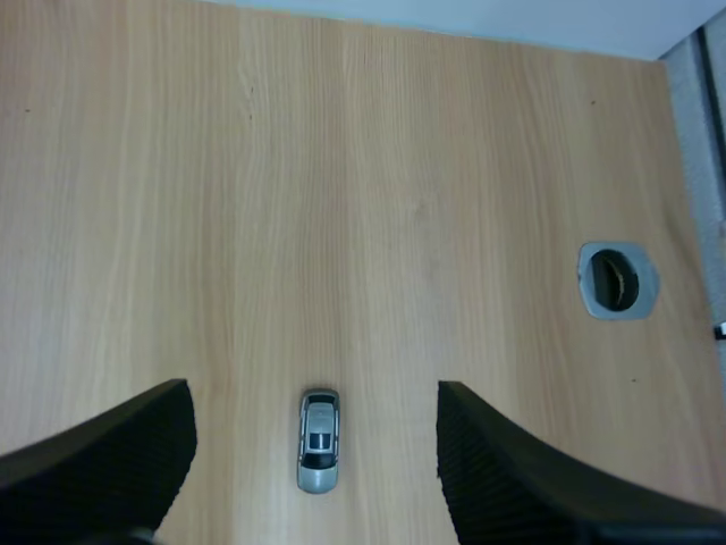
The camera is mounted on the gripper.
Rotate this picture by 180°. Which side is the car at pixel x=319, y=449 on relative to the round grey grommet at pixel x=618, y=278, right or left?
Right

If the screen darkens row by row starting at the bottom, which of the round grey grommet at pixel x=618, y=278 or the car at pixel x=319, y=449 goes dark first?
The car

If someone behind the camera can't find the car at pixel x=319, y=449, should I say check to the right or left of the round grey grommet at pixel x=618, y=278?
Left

